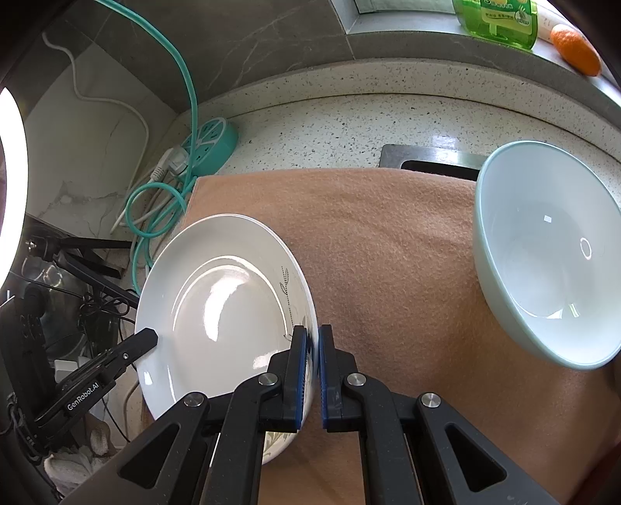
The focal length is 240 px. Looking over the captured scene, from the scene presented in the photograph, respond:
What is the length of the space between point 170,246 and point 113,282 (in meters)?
0.303

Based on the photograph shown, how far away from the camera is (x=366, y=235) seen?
0.149 m

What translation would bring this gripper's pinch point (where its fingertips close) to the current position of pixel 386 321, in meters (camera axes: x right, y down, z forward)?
(0.041, -0.008, -0.001)

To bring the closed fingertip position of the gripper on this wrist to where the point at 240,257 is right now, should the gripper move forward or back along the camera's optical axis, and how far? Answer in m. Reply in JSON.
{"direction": "forward", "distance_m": 0.039}

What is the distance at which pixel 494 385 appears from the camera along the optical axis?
9.2cm

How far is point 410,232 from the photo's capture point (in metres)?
0.138

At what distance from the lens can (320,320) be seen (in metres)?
0.143

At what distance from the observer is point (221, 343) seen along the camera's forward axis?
0.164 m

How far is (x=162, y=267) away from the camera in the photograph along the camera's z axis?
182 mm

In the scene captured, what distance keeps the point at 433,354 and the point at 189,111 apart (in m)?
0.497

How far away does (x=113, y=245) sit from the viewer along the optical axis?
0.928ft

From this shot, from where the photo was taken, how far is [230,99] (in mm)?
290

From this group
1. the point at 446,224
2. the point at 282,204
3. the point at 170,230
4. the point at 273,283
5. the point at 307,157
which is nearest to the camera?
the point at 446,224

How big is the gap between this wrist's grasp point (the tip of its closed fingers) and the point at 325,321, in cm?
1.6

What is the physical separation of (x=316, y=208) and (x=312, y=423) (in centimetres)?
14.4

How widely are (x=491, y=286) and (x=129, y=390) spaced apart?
1.410 ft

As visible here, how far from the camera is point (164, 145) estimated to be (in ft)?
1.121

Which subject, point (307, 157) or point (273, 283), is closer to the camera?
point (273, 283)

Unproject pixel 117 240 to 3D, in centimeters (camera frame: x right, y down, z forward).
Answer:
(-32.4, -4.9, 30.3)

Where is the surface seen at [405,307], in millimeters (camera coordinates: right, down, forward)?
(53, 21, 127)

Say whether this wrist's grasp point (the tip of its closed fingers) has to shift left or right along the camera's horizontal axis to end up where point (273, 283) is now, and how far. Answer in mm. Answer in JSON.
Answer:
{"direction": "left", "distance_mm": 26}

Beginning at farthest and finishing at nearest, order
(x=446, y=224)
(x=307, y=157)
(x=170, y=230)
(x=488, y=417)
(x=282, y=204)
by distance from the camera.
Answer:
(x=170, y=230) → (x=307, y=157) → (x=282, y=204) → (x=446, y=224) → (x=488, y=417)

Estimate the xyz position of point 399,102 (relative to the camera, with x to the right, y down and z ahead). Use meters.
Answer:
(0.101, -0.192, 0.214)

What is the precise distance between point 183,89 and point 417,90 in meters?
0.370

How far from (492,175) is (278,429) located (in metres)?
0.131

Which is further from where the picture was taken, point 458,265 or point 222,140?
point 222,140

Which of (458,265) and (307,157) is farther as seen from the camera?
(307,157)
